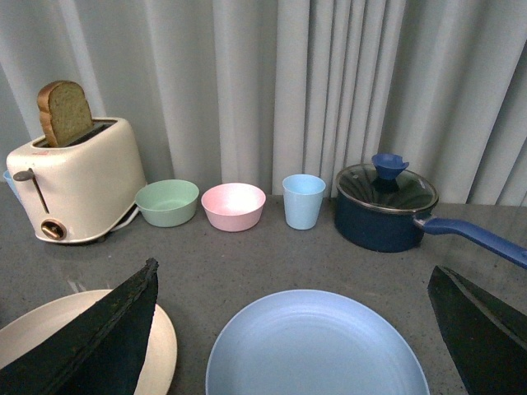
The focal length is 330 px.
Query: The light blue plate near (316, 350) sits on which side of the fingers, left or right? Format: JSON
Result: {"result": "right"}
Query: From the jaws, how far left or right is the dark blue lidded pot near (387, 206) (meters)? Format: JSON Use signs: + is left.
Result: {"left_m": -0.181}
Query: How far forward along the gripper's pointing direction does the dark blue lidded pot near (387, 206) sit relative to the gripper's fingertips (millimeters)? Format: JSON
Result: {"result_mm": 357}
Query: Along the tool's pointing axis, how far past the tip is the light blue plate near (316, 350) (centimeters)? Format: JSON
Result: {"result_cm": 16.7}
